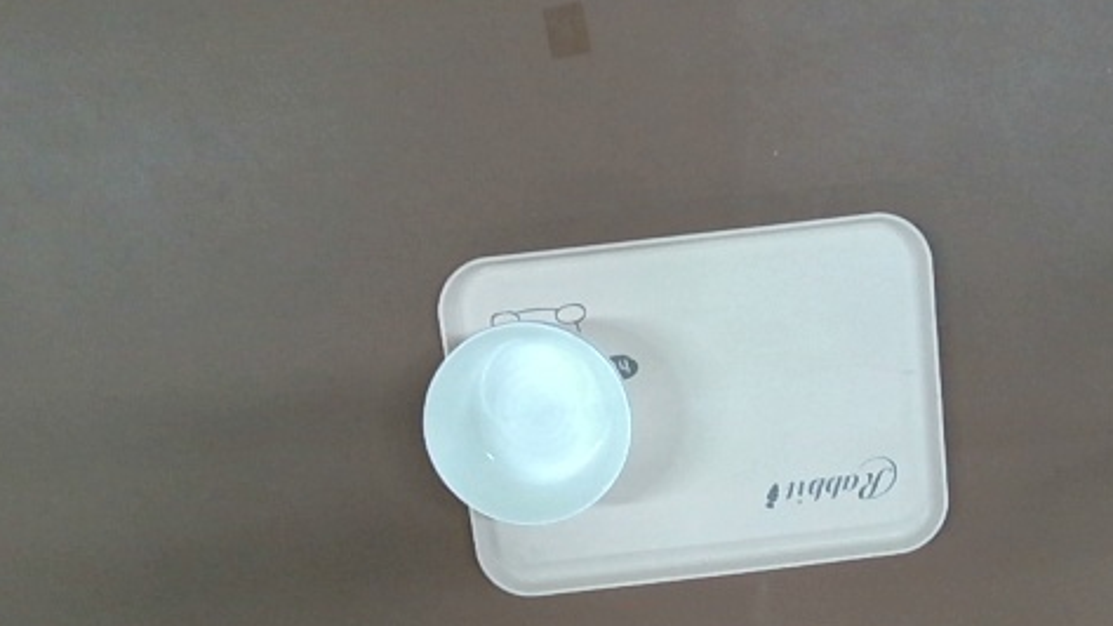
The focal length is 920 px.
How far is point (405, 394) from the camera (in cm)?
57.9
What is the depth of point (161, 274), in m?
0.564
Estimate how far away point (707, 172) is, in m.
0.560
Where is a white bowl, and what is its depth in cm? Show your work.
Location: (525, 408)
Endpoints: (424, 423), (629, 423)
Size in pixels = 629 - 424 = 205 px
True size ≈ 11.9 cm
Depth = focal length · true size / size in pixels = 920 · 11.9 / 205 = 53.4 cm
